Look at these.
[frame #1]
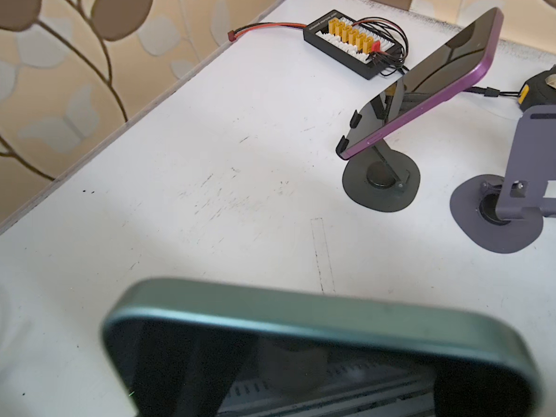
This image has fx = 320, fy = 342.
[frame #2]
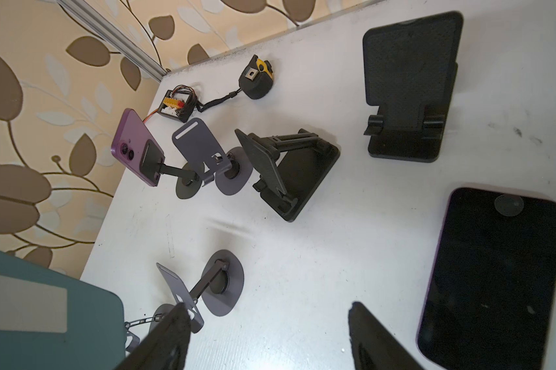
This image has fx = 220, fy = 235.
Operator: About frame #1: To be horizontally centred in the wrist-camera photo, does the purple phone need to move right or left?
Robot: Left
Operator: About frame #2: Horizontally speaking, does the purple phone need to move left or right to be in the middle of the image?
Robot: Right
